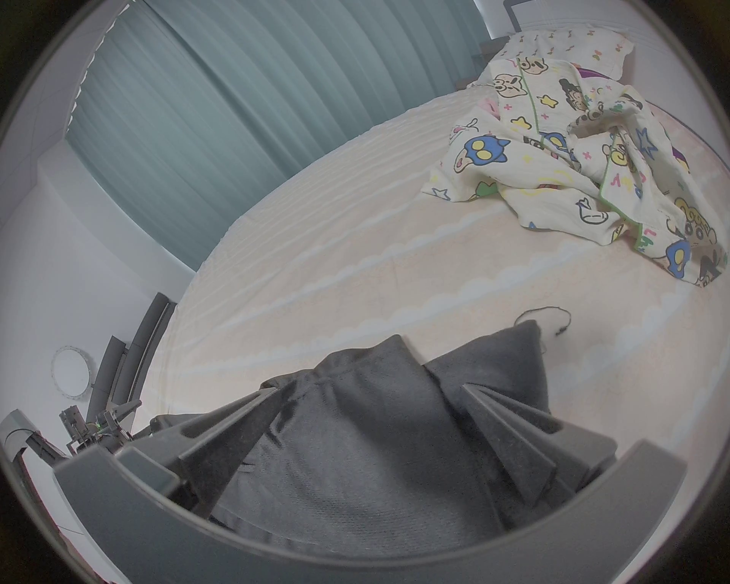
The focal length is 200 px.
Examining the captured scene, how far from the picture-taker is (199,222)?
4.984 ft

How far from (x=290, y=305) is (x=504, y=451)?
0.784 ft

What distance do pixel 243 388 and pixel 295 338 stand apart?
95 millimetres

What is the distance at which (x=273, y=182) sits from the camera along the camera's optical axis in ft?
4.276

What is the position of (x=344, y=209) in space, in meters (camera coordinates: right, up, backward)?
(-0.035, 0.141, -0.320)

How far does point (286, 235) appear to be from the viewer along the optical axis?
39.1 centimetres

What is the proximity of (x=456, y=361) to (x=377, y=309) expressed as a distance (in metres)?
0.082

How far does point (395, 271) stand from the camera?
0.182 meters

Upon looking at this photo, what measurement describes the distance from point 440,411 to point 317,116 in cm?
151.0

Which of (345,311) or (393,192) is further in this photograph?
(393,192)

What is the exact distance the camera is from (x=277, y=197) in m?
0.765

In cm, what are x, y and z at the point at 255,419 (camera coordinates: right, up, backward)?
(-4.6, -5.3, -6.7)

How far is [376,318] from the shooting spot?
0.163 m

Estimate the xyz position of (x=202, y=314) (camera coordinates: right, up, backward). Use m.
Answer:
(-0.426, -0.058, -0.425)

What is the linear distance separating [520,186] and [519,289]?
0.090 m

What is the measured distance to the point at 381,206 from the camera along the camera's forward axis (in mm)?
263

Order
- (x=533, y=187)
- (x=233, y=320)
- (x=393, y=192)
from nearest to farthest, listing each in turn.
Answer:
(x=533, y=187) → (x=393, y=192) → (x=233, y=320)

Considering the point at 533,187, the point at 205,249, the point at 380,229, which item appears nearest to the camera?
the point at 533,187

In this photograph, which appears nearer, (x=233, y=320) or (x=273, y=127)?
(x=233, y=320)

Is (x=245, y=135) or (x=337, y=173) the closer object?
(x=337, y=173)

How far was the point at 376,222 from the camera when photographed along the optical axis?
0.244 meters

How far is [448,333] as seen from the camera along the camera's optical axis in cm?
12.6

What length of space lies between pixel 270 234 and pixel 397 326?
44.4cm
